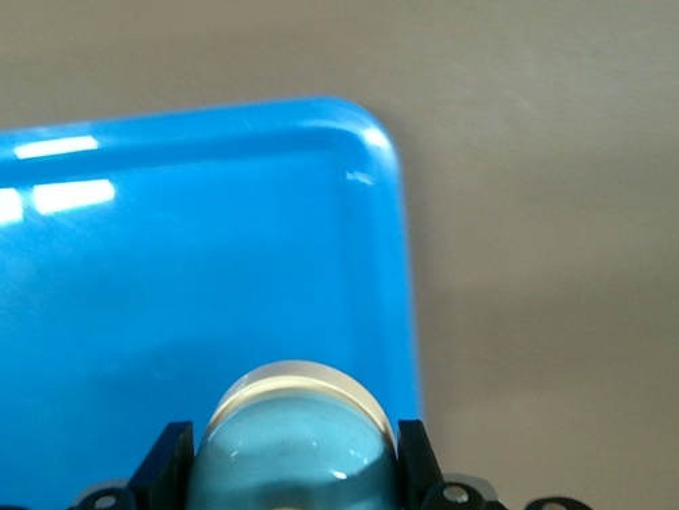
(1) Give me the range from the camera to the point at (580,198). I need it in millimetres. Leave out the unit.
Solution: 290
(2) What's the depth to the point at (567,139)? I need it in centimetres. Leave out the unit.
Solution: 28.5
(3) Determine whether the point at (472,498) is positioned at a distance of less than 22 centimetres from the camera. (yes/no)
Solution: Yes.
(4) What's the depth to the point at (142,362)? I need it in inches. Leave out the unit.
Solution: 11.5
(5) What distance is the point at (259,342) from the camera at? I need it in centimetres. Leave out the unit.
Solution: 29.1
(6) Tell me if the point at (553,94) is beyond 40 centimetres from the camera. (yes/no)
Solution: No.
